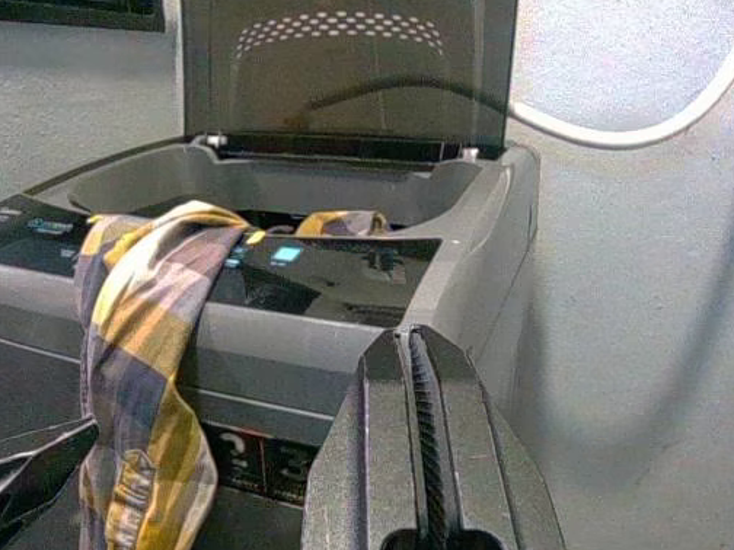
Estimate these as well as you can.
What distance is the spot at (462, 120) from the camera at? Reply in plain English.
The camera is 633mm from the spot at (462, 120).

Please tell me whether the spot at (133, 299) or the spot at (568, 419) is farther from the camera. Reply in plain English.
The spot at (568, 419) is further away.

Depth of the spot at (182, 431) from the viewer? Reply in plain English.
It's roughly 348mm from the lens.

Work out how far the spot at (96, 5) is from the camera's viewpoint. Reply in plain English.
Estimated at 812mm.

What's the range from the camera to the spot at (578, 371)? Reply in plain English.
I'd estimate 816mm.

The spot at (455, 13) closer than 350mm to the lens? Return a boolean.
false

